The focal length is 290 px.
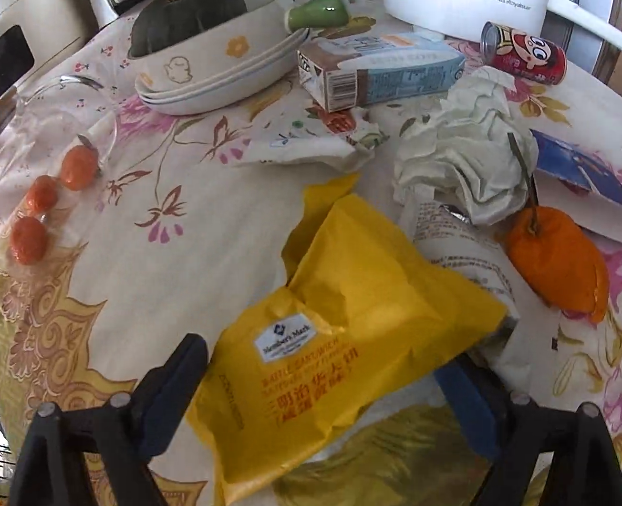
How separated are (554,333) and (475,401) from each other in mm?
76

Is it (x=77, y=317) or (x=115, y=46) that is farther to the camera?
(x=115, y=46)

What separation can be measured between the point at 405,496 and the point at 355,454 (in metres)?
0.029

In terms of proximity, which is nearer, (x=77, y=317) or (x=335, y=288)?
(x=335, y=288)

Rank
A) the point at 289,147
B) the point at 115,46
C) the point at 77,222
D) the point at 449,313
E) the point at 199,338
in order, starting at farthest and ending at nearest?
the point at 115,46
the point at 77,222
the point at 289,147
the point at 199,338
the point at 449,313

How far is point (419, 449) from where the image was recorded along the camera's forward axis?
0.296 ft

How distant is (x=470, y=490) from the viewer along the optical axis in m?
0.076

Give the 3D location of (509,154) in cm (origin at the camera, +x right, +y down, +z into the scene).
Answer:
(8.4, -4.2, 9.9)

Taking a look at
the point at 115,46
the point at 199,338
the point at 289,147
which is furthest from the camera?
the point at 115,46

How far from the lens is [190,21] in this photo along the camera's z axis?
0.145m

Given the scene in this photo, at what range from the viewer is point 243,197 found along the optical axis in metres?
0.161

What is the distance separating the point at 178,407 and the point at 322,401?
0.048 metres

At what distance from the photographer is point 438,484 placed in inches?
3.19

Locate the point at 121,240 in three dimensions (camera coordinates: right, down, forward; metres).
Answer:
(-0.122, -0.008, 0.162)

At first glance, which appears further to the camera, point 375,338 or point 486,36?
point 486,36

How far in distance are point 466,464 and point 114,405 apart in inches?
5.07

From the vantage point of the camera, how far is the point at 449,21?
212mm

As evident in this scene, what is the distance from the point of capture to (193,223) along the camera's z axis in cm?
15.8

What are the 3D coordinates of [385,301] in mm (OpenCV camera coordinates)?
(24, 16, 93)

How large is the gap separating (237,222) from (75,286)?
0.413 ft

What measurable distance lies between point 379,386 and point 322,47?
0.634 feet

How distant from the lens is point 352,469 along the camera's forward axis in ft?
0.296

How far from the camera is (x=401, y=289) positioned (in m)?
0.091
